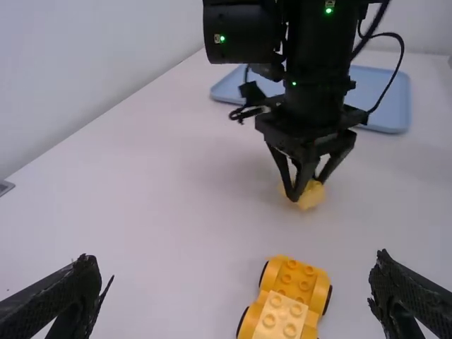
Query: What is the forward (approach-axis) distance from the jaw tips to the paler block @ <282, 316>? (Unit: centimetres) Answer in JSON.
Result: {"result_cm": 6.7}
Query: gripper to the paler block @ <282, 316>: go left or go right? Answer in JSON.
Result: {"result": "right"}
